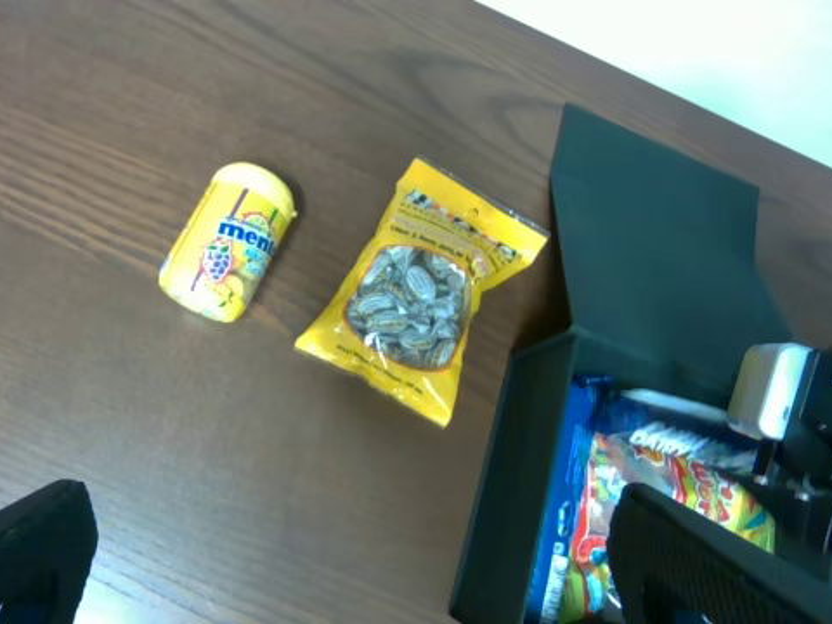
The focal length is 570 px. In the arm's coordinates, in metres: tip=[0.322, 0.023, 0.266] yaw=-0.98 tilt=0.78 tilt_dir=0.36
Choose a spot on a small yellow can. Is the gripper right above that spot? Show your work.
Small yellow can: pixel (226, 245)
Where the gripper would land: (246, 493)
Offset right in the picture ≈ -0.025 m
Offset up in the picture ≈ 0.140 m
Picture right, in the arm's axes = (cos(yaw), sin(yaw)) = (cos(-0.98), sin(-0.98)) = (0.557, -0.830)
Picture up, in the arm's axes = (-sin(yaw), cos(yaw)) = (0.830, 0.557)
Move = offset right * picture right + offset up * picture up = -0.025 * (0.557, -0.830) + 0.140 * (0.830, 0.557) = (0.102, 0.099) m
New position = tip + move = (0.322, 0.023) + (0.102, 0.099) = (0.424, 0.122) m
Length of the move = sqrt(0.102^2 + 0.099^2) = 0.142 m
Lined up (within 0.02 m)? 0.142 >= 0.02, so no
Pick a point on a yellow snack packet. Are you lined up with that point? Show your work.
Yellow snack packet: pixel (453, 243)
Where the gripper would land: (246, 493)
Offset right in the picture ≈ 0.127 m
Offset up in the picture ≈ 0.166 m
Picture right, in the arm's axes = (cos(yaw), sin(yaw)) = (cos(-0.98), sin(-0.98)) = (0.557, -0.830)
Picture up, in the arm's axes = (-sin(yaw), cos(yaw)) = (0.830, 0.557)
Move = offset right * picture right + offset up * picture up = 0.127 * (0.557, -0.830) + 0.166 * (0.830, 0.557) = (0.209, -0.013) m
New position = tip + move = (0.322, 0.023) + (0.209, -0.013) = (0.531, 0.010) m
Length of the move = sqrt(0.209^2 + (-0.013)^2) = 0.209 m
Lined up (within 0.02 m)? 0.209 >= 0.02, so no
